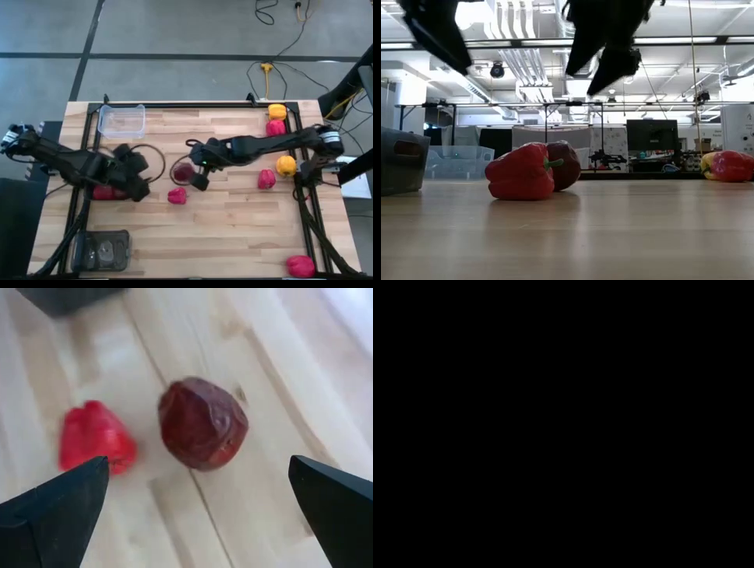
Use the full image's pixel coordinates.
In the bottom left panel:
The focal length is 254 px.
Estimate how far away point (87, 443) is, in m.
0.212
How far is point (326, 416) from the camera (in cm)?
26.3
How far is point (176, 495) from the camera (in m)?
0.256
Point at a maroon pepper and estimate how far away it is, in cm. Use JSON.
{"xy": [203, 423], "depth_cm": 19.7}
